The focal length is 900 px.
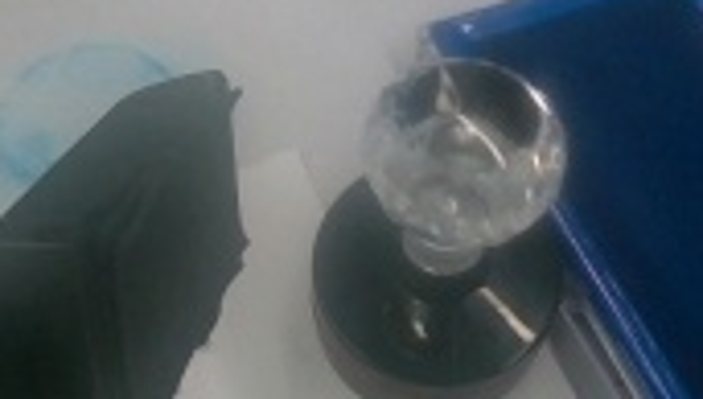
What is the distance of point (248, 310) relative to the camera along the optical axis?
8.18 inches

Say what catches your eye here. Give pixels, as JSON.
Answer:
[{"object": "clear knob", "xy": [458, 150]}]

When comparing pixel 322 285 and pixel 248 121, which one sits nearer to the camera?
pixel 322 285

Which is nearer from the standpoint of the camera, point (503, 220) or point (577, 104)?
point (503, 220)

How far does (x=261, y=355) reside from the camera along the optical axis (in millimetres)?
202

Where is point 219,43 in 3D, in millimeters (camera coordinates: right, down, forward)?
(-35, -43, 246)

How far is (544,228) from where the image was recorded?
0.193 metres

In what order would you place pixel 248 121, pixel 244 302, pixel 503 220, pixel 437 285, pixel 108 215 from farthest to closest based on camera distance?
pixel 248 121 → pixel 244 302 → pixel 437 285 → pixel 503 220 → pixel 108 215

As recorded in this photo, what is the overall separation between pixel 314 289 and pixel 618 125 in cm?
8.6

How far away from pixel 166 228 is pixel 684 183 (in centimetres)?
15.9

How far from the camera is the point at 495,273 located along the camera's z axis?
0.602ft

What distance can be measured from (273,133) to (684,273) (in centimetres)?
10.6

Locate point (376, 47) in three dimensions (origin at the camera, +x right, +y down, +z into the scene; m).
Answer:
(0.007, -0.042, 0.246)

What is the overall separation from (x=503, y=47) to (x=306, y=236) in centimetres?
7.0

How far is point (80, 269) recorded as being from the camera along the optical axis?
69mm

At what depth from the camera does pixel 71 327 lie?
0.233ft

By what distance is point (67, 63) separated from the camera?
243mm

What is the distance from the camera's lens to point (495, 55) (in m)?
0.226
